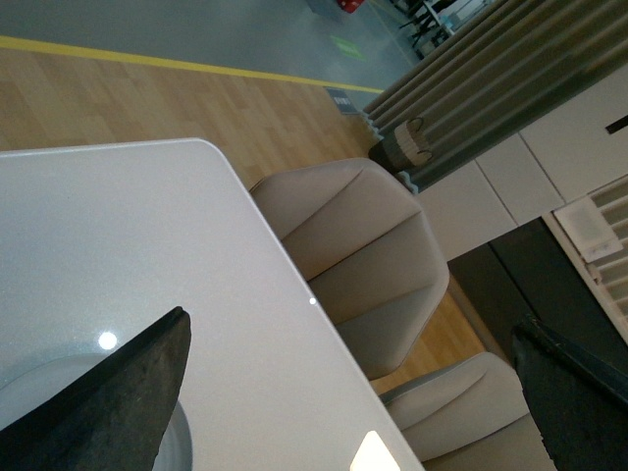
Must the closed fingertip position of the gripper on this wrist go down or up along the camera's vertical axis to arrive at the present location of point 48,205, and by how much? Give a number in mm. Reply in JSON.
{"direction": "up", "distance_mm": 62}

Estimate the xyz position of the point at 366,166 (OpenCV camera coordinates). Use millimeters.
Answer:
(114, -156, 830)

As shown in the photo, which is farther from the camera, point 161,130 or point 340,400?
point 161,130

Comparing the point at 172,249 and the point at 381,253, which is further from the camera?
the point at 381,253

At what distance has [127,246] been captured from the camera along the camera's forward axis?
19.73 inches

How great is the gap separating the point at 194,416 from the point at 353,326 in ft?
1.509

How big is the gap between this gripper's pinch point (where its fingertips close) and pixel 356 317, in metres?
0.776

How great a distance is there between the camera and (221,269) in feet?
1.956

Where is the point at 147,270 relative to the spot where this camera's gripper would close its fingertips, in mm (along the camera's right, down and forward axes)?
(-222, 18, 403)

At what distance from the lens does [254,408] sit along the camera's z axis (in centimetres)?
51.0

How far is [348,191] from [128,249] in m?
0.468

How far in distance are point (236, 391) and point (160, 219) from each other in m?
0.262

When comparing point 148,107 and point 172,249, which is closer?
point 172,249

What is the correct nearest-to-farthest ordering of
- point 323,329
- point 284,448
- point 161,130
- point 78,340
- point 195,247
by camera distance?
point 78,340 < point 284,448 < point 195,247 < point 323,329 < point 161,130

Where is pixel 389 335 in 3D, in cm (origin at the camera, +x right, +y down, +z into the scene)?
(15.3, 19.1, 78.6)

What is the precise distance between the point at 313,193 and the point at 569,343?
29.35 inches

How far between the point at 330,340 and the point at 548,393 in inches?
24.26

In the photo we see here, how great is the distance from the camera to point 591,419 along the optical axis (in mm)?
74

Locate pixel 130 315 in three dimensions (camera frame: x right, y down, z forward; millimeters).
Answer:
(-213, 89, 456)

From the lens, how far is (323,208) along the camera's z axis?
84.6cm

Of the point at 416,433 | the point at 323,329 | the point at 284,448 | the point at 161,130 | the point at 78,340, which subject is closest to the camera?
the point at 78,340

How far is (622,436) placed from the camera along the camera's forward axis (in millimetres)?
68

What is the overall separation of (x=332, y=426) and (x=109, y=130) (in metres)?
1.438

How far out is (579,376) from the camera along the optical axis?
0.076 m

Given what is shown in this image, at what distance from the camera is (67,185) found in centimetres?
48.4

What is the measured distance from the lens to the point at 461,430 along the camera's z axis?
79.8 centimetres

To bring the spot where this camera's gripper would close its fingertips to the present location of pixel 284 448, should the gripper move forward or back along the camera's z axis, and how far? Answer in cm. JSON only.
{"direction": "forward", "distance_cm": 40.8}
